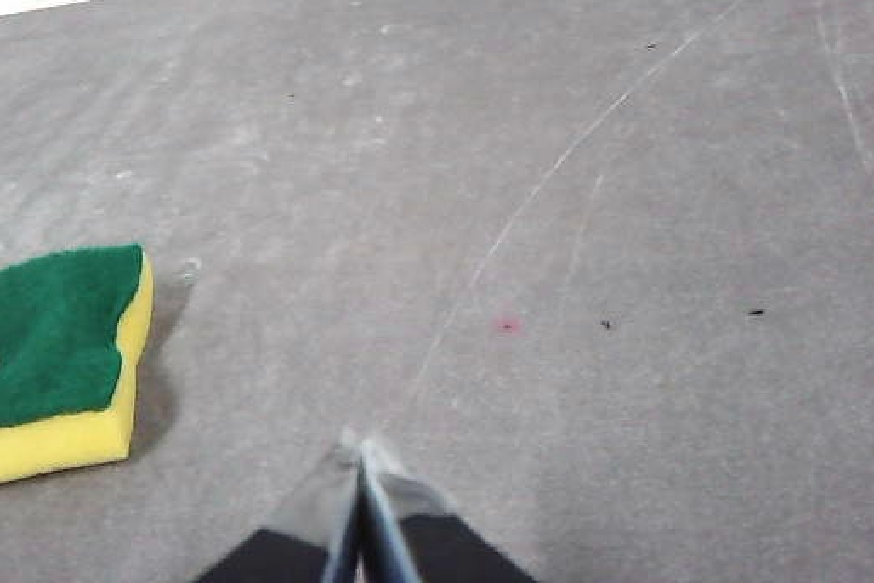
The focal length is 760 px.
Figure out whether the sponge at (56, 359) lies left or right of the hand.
Left
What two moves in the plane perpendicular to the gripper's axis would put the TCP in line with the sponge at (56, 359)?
11.3 centimetres left and 4.8 centimetres down
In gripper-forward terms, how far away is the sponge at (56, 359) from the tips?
Approx. 15.3 centimetres
